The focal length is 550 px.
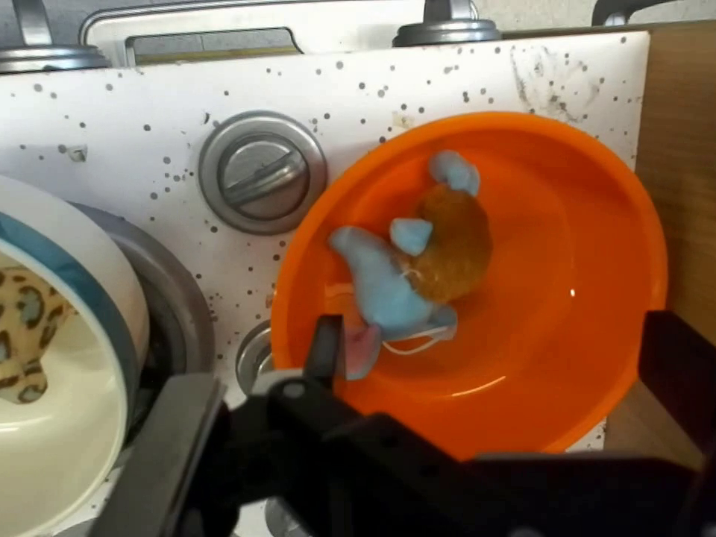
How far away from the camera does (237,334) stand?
27.9cm

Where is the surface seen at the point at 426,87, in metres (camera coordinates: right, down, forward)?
(0.031, -0.081, 0.244)

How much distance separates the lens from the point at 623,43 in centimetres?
24.3

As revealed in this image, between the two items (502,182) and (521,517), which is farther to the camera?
(502,182)

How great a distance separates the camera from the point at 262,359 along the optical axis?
11.20 inches

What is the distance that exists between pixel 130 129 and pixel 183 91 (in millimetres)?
28

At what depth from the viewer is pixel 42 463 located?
0.239 metres

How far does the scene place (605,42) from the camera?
24.3 cm

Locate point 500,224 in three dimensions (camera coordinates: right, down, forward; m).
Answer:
(0.069, -0.021, 0.259)

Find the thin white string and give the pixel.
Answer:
[404,353]

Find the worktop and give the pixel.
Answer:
(150, 97)

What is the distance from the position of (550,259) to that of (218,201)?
15.9 cm

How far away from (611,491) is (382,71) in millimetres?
200

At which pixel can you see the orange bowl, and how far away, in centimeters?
[560,245], 25.8 centimeters

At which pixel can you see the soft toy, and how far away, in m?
(423, 272), 0.236 m

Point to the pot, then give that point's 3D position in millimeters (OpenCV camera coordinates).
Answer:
(23, 462), at (-139, 81, 241)

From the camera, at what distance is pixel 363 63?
238 mm

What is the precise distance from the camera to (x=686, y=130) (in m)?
0.214

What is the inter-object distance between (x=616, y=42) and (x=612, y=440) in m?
0.203

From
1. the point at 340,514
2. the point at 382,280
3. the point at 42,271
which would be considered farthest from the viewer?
the point at 382,280

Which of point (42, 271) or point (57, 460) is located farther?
point (57, 460)

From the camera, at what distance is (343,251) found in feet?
0.807
